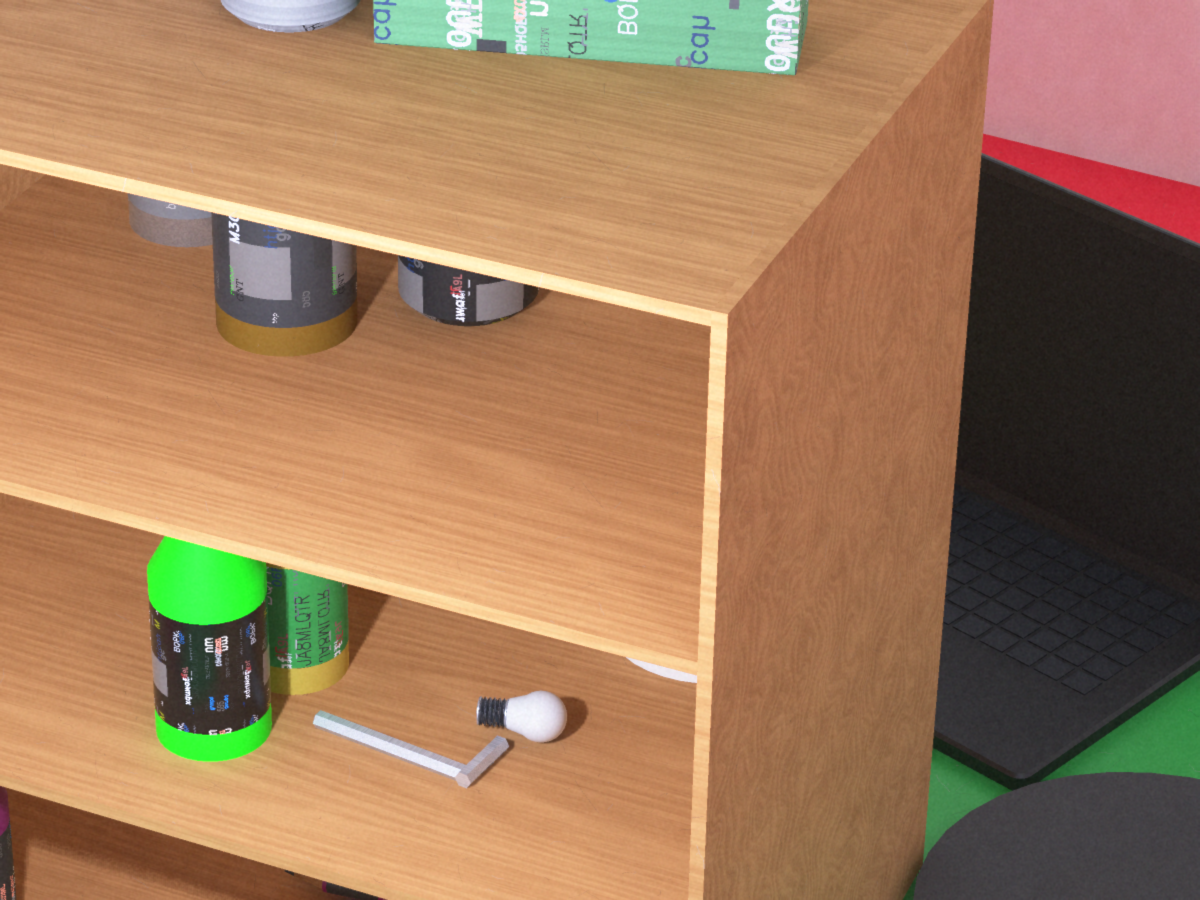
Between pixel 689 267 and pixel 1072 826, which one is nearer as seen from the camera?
pixel 689 267

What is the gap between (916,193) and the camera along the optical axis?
157.2cm

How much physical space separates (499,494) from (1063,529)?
0.644 m

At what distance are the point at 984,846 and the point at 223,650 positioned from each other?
45.0 centimetres

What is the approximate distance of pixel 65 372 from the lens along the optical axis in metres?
1.636

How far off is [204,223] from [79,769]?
26.9 cm

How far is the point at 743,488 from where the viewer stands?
1.434 metres

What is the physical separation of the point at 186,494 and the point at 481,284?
7.44 inches

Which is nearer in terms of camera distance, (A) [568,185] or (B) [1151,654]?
(A) [568,185]

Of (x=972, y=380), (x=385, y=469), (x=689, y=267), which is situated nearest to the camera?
(x=689, y=267)

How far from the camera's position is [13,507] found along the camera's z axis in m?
1.837

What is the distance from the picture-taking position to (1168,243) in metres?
2.063

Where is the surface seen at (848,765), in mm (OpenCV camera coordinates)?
(115, 146, 1686)

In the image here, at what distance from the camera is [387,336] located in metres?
1.669

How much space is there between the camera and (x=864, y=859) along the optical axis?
1755 mm

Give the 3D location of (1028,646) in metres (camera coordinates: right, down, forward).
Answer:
(0.237, 0.109, 2.020)

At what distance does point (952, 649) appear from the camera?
2.018m
